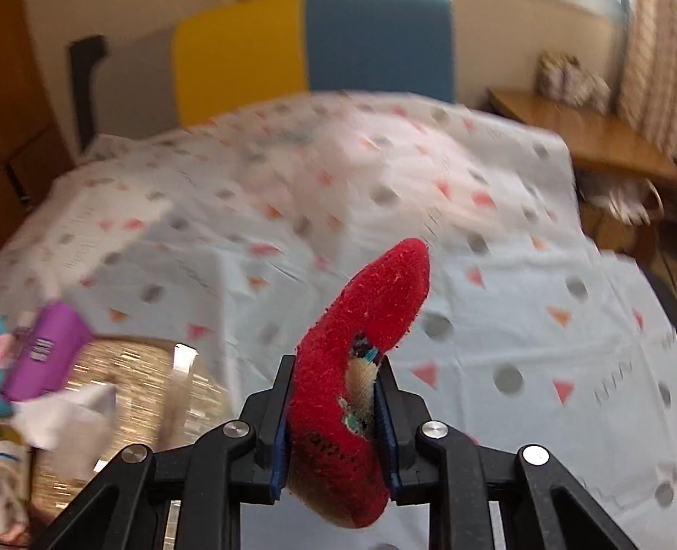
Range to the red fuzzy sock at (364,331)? 105 millimeters
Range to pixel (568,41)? 774 millimeters
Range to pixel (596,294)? 339 millimeters
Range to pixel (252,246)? 447 millimeters
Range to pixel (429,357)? 318 millimeters
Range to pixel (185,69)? 751 millimeters
